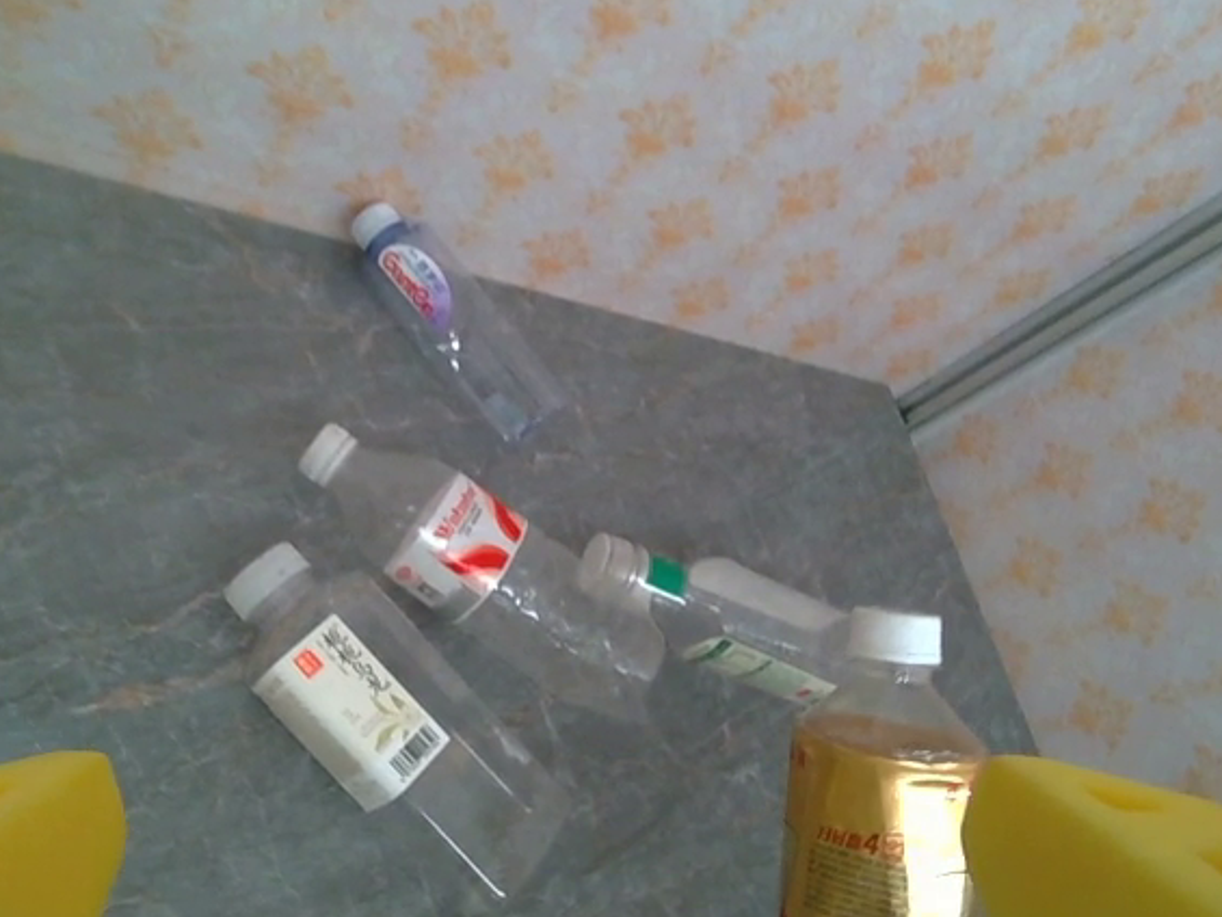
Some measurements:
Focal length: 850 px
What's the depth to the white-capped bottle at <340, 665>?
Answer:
about 38.7 cm
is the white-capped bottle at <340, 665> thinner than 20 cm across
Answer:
yep
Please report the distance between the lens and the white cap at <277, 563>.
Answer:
about 40.1 cm
